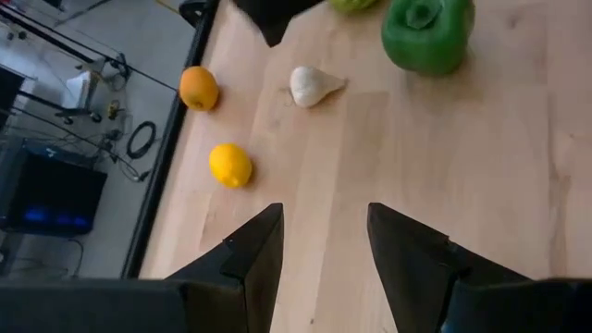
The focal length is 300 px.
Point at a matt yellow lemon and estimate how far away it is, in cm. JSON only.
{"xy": [231, 166], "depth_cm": 36.9}
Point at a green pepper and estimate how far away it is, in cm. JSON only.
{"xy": [426, 24], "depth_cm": 25.5}
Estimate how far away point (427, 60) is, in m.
0.27
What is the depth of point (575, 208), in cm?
22.6
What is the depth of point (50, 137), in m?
2.55
